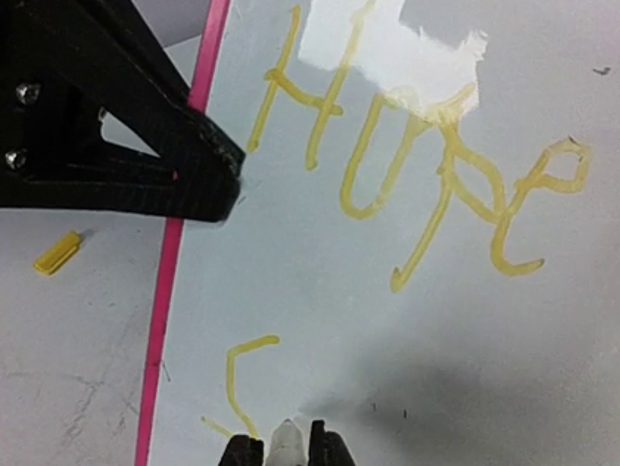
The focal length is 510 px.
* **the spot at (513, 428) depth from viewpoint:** 0.130 meters
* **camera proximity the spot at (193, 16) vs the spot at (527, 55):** The spot at (527, 55)
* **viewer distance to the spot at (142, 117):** 0.127 meters
